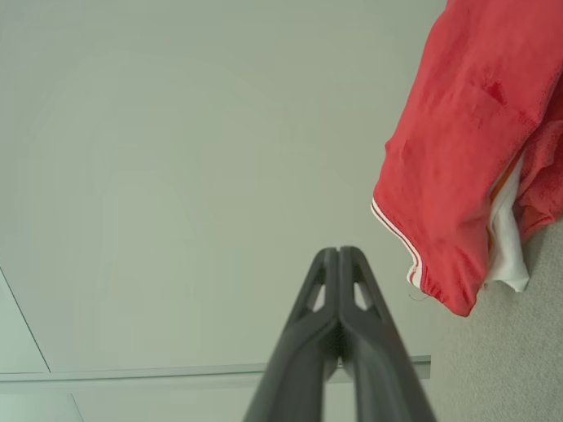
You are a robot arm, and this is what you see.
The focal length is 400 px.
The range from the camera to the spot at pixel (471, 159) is 192 millimetres.
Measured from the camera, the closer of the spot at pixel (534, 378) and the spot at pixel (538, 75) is the spot at pixel (538, 75).
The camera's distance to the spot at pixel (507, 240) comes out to 211 millimetres.
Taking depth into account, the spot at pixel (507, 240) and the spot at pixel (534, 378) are 78 millimetres apart.
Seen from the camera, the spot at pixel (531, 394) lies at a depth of 206 millimetres.
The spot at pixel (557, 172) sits 183 millimetres from the camera.
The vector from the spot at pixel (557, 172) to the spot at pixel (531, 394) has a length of 125 millimetres.
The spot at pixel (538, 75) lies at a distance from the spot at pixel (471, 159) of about 47 millimetres.
